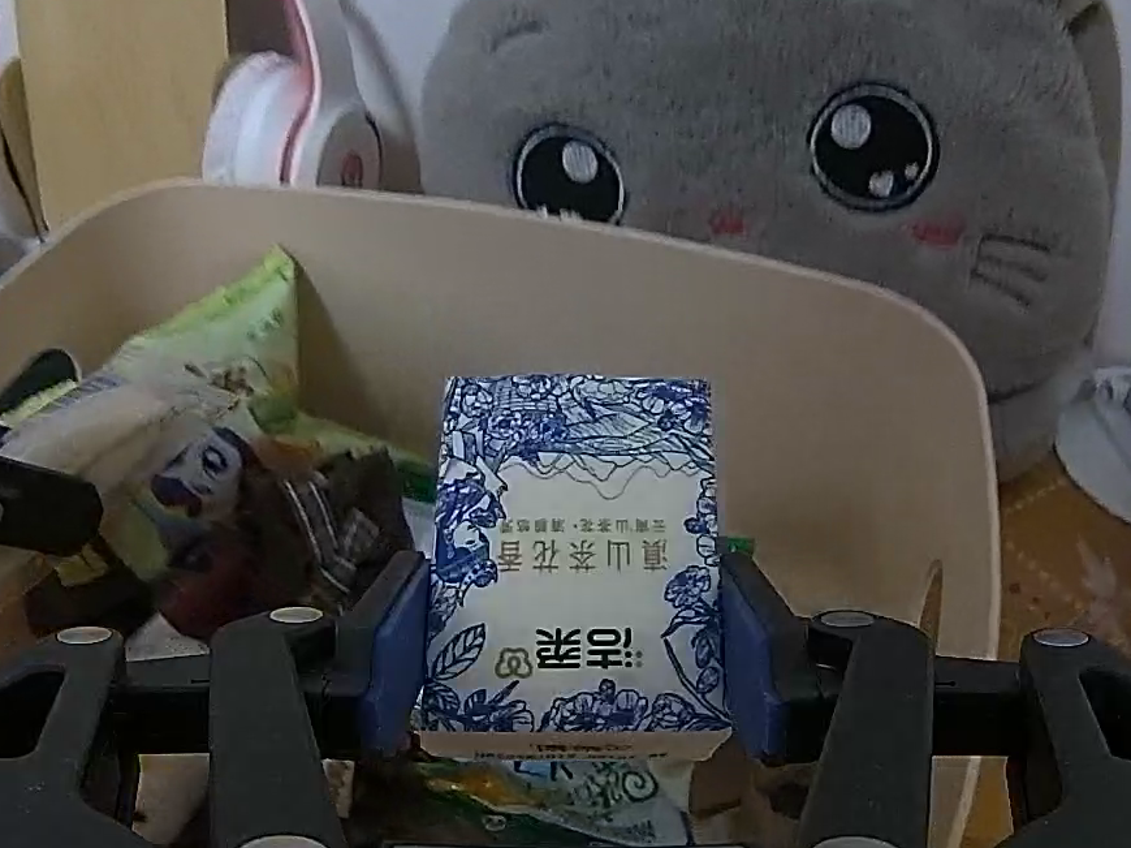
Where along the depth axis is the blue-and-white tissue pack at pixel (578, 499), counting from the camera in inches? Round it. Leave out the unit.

5

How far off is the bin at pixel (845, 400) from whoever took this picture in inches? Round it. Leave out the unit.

11

